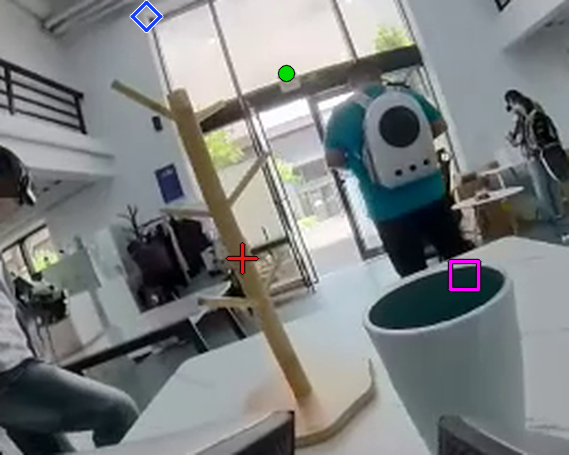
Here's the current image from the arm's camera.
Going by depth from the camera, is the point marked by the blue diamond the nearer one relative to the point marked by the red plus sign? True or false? False.
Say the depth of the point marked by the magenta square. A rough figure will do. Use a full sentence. The camera's distance to the point marked by the magenta square comes out to 15 centimeters.
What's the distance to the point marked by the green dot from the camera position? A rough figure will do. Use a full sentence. The picture puts the point marked by the green dot at a depth of 431 centimeters.
